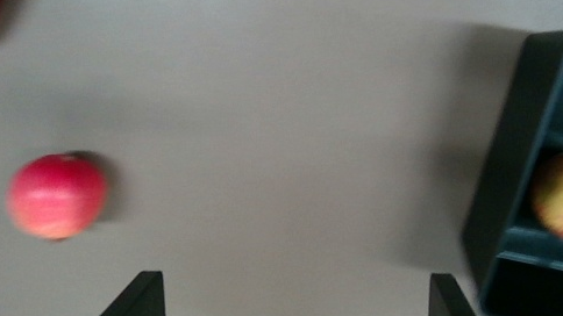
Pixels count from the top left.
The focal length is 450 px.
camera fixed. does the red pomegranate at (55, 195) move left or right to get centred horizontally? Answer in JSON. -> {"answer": "right"}
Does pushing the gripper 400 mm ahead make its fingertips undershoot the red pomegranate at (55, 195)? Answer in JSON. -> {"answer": false}
